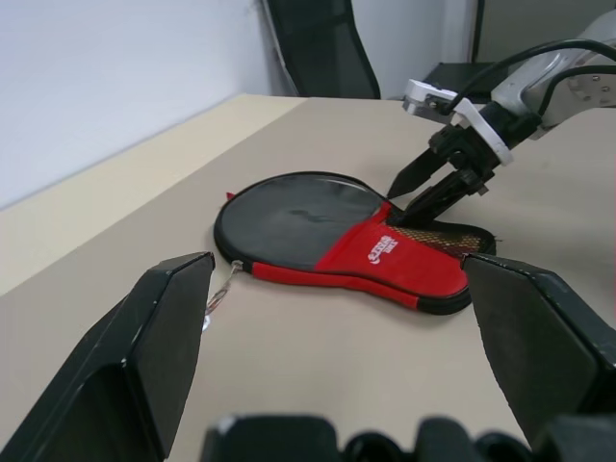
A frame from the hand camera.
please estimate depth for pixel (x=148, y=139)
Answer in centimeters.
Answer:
73.2
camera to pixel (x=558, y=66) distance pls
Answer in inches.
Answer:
11.7
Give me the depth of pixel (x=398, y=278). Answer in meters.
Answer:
0.314
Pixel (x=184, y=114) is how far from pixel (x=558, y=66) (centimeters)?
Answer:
69.5
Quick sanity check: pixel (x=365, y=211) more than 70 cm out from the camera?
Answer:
no
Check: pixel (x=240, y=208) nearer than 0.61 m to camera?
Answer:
yes
